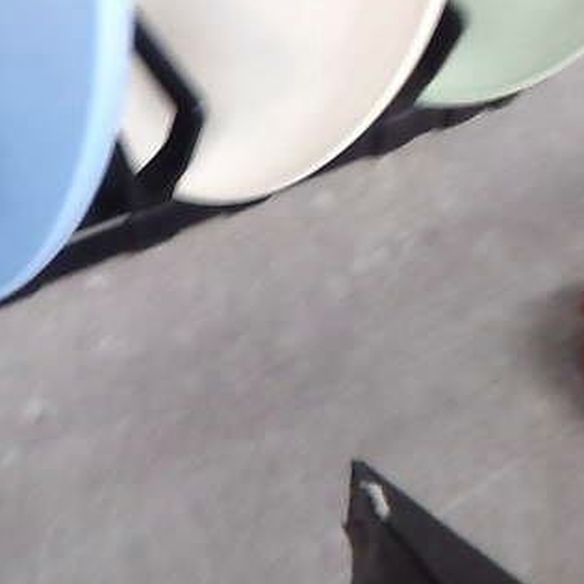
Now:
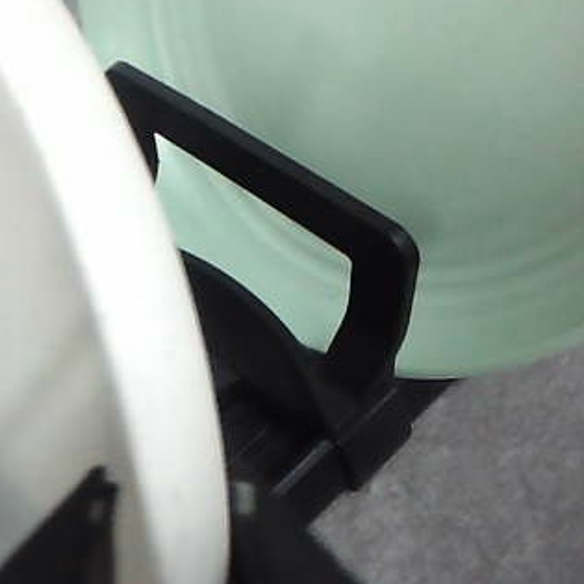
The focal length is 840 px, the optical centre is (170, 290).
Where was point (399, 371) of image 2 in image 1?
[420, 99]
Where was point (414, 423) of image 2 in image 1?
[407, 142]
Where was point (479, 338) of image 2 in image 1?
[465, 89]
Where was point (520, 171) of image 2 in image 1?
[511, 17]
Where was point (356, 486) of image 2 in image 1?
[375, 155]
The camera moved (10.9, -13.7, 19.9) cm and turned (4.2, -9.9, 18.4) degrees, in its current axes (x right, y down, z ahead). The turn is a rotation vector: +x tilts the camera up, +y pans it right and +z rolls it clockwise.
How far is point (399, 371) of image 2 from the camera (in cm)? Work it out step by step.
Match in image 1: (420, 99)
Lens distortion: small
Corrected for the turn = (420, 99) rotated by (-4.2, 9.9, -18.4) degrees = (511, 57)
Shift in y = 57 - 371 = -314 px
Pixels from centre = 57 - 290 = -233 px
Depth = (focal length * move down - pixels from centre * move ahead) / shift = (840 * (-13.7) - (-233) * 19.9) / (-314) = (-11508 - (-4636.7)) / (-314) = -6871.3 / (-314) = 21.9 cm
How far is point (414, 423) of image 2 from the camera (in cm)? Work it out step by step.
Match in image 1: (407, 142)
Lens distortion: small
Corrected for the turn = (407, 142) rotated by (-4.2, 9.9, -18.4) degrees = (513, 103)
Shift in y = 103 - 423 = -320 px
Pixels from centre = 103 - 290 = -187 px
Depth = (focal length * move down - pixels from centre * move ahead) / shift = (840 * (-13.7) - (-187) * 19.9) / (-320) = (-11508 - (-3721.3)) / (-320) = -7786.7 / (-320) = 24.3 cm
